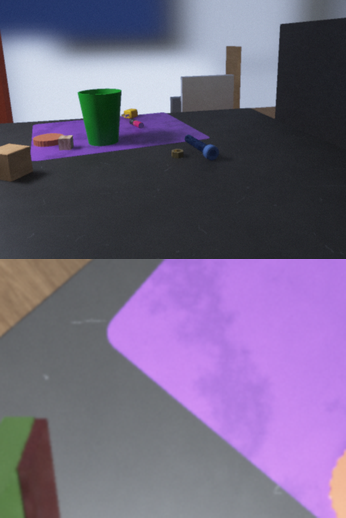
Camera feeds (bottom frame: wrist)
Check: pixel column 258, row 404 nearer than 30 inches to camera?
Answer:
yep
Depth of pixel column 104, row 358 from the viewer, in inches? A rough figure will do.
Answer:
About 19 inches from the camera.
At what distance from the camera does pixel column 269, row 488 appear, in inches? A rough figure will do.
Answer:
Its depth is about 18 inches.
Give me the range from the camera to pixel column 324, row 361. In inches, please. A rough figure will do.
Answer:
Estimated at 19 inches.
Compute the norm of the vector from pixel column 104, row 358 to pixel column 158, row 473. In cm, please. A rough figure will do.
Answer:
Somewhere around 8 centimeters.
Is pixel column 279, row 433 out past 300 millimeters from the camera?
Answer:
yep
